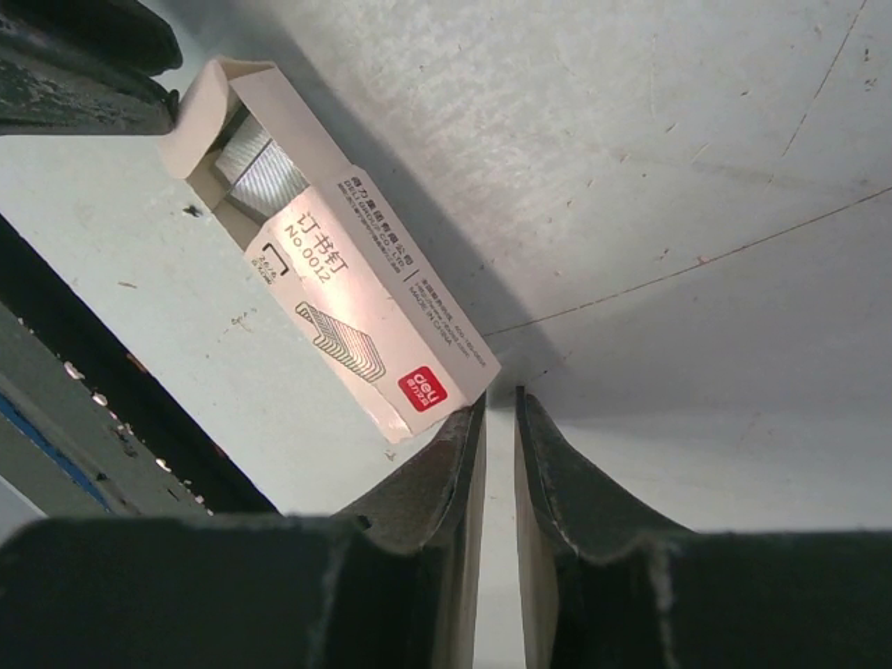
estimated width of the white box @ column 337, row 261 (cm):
3.0
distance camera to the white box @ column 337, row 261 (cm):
11.8
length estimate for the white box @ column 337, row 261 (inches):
3.2
